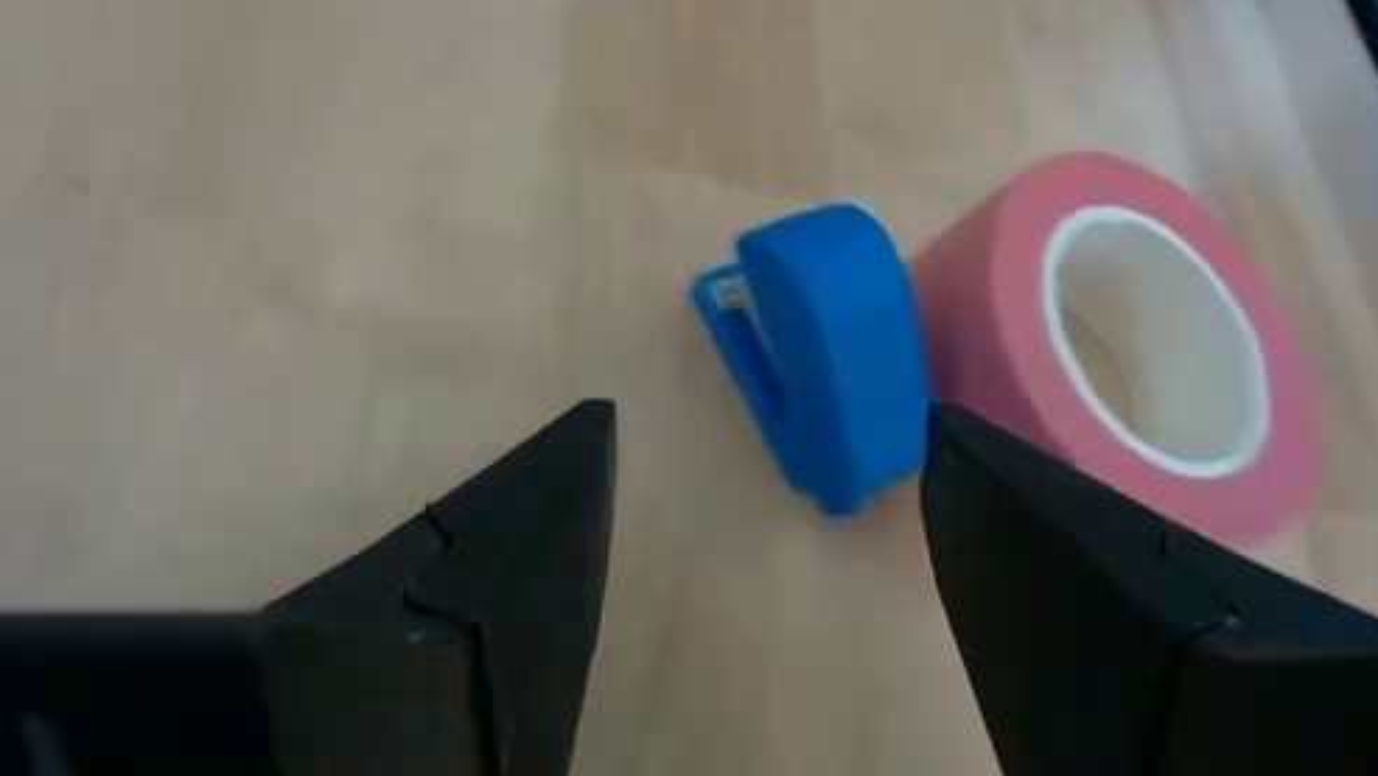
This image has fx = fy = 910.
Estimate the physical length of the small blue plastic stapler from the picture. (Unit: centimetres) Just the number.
3.6
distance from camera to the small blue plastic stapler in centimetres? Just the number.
10.9
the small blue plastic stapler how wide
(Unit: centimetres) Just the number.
2.5
